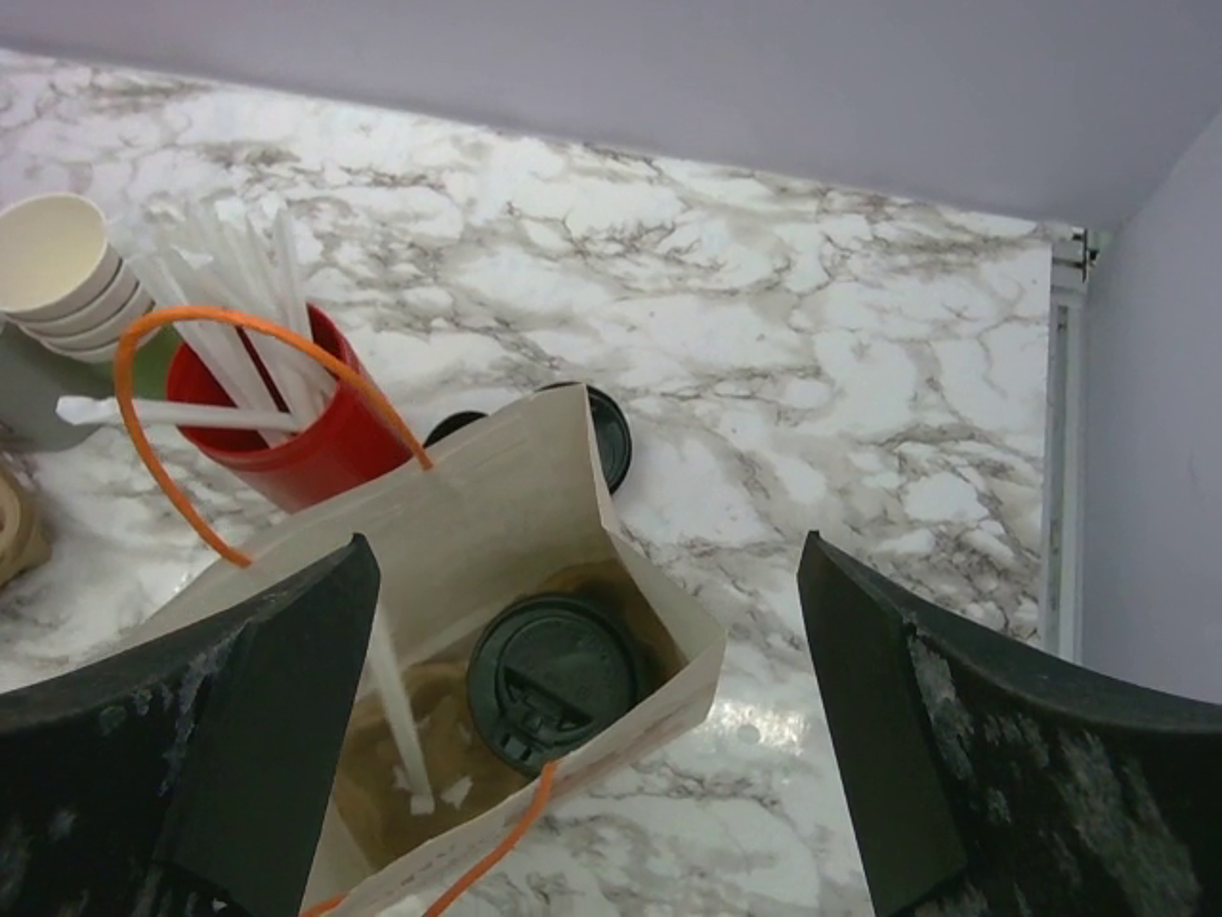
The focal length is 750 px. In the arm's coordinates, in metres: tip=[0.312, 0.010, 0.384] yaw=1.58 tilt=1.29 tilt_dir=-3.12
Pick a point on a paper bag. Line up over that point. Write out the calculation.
Paper bag: pixel (510, 511)
Where the gripper would land: (617, 701)
Offset right in the image ~ -0.046 m
Offset up in the image ~ 0.077 m
Image right, in the arm's axes = (cos(yaw), sin(yaw)) = (cos(1.58), sin(1.58)) = (-0.009, 1.000)
Image up, in the arm's axes = (-sin(yaw), cos(yaw)) = (-1.000, -0.009)
Move = offset right * image right + offset up * image up = -0.046 * (-0.009, 1.000) + 0.077 * (-1.000, -0.009) = (-0.077, -0.047) m
New position = tip + move = (0.312, 0.010) + (-0.077, -0.047) = (0.235, -0.037) m
Distance to move = sqrt((-0.077)**2 + (-0.047)**2) = 0.090 m
Already lined up (within 0.02 m)? 0.090 >= 0.02, so no
